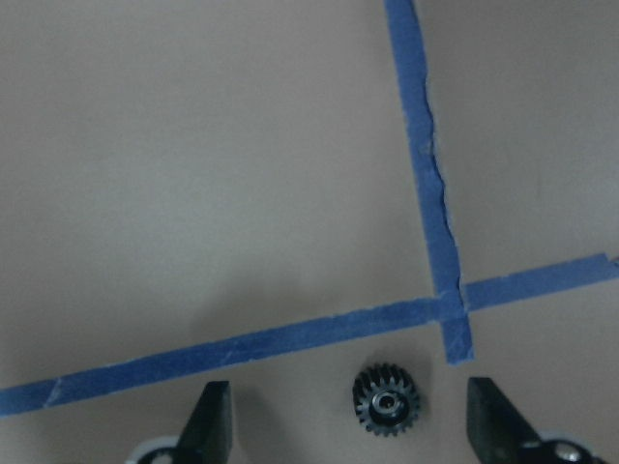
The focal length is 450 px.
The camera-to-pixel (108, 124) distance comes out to 140 millimetres.
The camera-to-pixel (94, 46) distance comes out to 136 millimetres.
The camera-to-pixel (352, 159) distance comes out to 144 millimetres.
